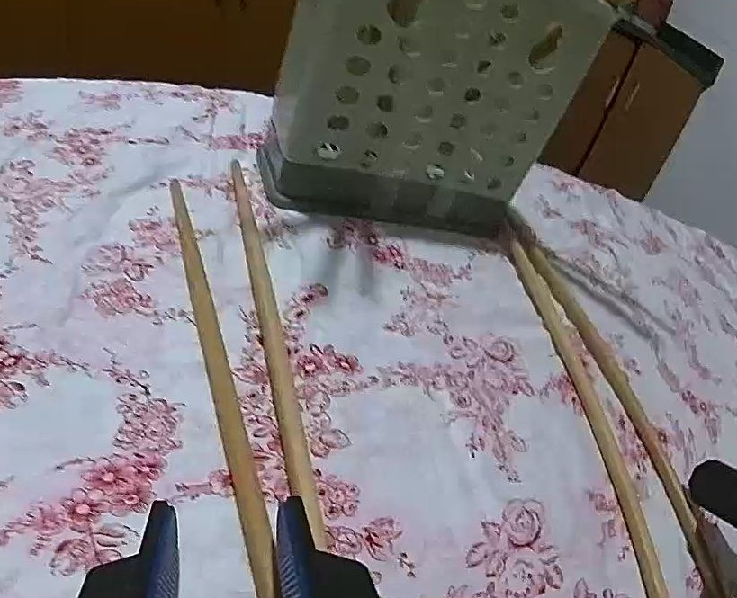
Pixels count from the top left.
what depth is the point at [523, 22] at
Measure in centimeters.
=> Its depth is about 21.5 centimeters.
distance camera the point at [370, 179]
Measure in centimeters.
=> Estimated at 26.1 centimeters.
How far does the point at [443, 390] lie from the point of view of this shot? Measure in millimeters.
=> The point at [443, 390] sits about 203 millimeters away.
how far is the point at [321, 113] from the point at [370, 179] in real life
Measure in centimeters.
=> The distance is about 4.4 centimeters.
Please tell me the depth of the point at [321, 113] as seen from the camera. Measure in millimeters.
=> Estimated at 230 millimeters.
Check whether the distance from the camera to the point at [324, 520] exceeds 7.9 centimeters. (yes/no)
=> yes
